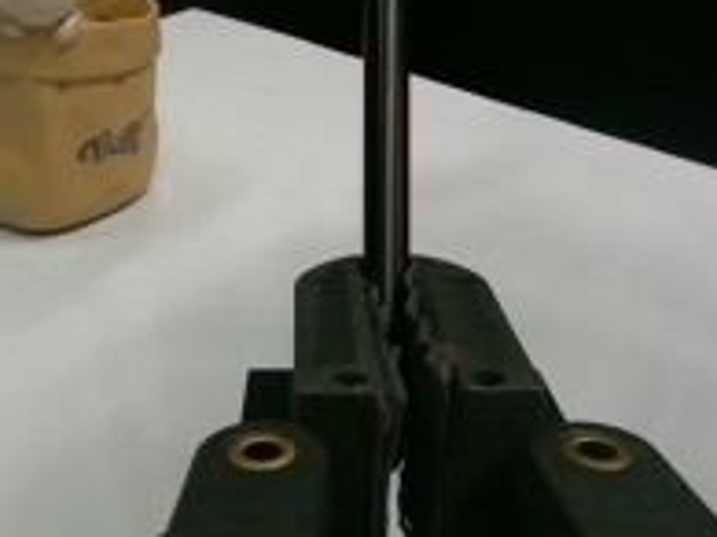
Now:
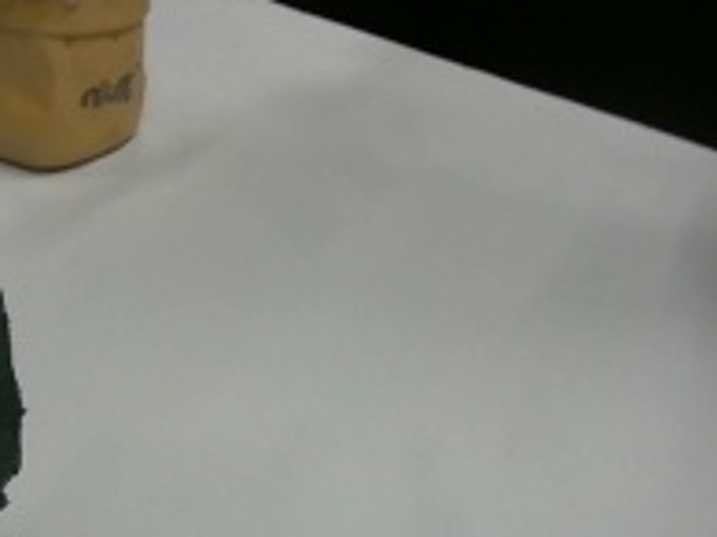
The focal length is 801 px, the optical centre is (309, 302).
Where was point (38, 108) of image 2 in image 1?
[29, 163]
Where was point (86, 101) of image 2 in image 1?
[85, 154]
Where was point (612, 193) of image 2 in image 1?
[698, 253]
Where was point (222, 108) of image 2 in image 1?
[248, 159]
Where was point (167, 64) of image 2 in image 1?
[191, 111]
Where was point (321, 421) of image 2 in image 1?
out of view
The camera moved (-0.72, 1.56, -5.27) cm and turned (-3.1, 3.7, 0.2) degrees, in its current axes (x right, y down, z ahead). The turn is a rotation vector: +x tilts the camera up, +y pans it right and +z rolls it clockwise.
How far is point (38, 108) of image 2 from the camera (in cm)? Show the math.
In image 1: (29, 163)
Lens distortion: small
Without the rotation = (29, 163) rotated by (3.1, -3.7, -0.2) degrees = (-35, 115)
Disparity in x = -35 - 38 = -73 px
Pixels from centre = -35 - 309 = -344 px
Depth = (focal length * move right - pixels from centre * move ahead) / disparity = (801 * (-0.72) - (-344) * (-5.27)) / (-73) = (-576.72 - 1812.88) / (-73) = -2389.6 / (-73) = 32.7 cm
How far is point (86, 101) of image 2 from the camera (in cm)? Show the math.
In image 1: (85, 154)
Lens distortion: small
Without the rotation = (85, 154) rotated by (3.1, -3.7, -0.2) degrees = (24, 106)
Disparity in x = 24 - 86 = -62 px
Pixels from centre = 24 - 309 = -285 px
Depth = (focal length * move right - pixels from centre * move ahead) / disparity = (801 * (-0.72) - (-285) * (-5.27)) / (-62) = (-576.72 - 1501.95) / (-62) = -2078.67 / (-62) = 33.5 cm
